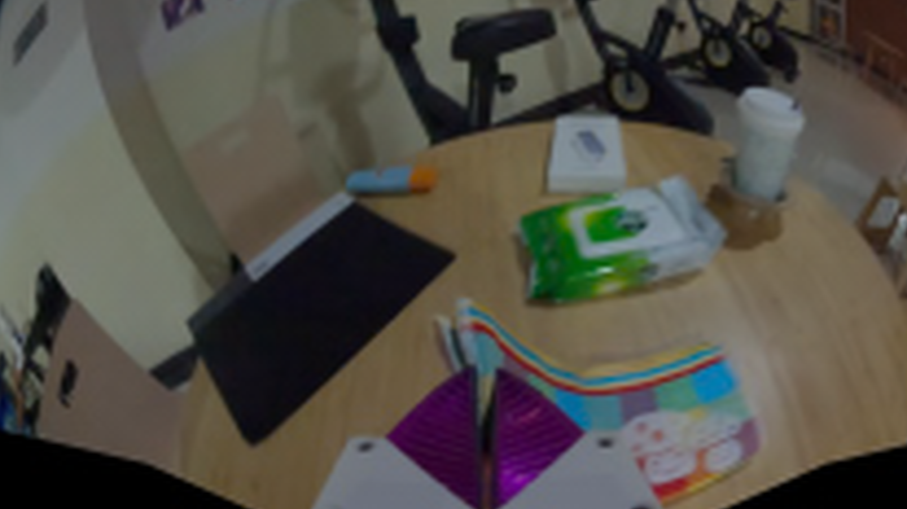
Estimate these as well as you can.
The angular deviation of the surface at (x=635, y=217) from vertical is 86 deg.
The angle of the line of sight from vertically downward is 48 deg.
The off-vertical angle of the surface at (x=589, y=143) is 87 deg.
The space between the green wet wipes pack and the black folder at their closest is 3.2 inches.
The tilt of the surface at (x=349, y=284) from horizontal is 3 deg.
